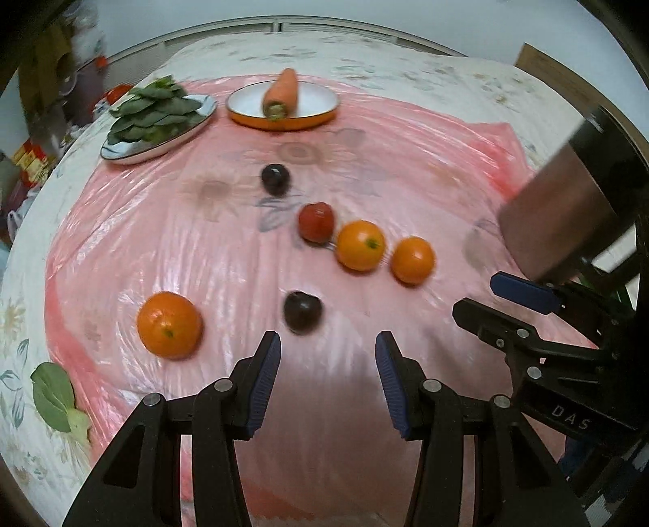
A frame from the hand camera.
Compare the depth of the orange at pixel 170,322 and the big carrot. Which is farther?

big carrot

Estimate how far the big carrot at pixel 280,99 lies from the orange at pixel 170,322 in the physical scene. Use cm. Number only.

27.6

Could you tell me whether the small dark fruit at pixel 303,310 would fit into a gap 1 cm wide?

No.

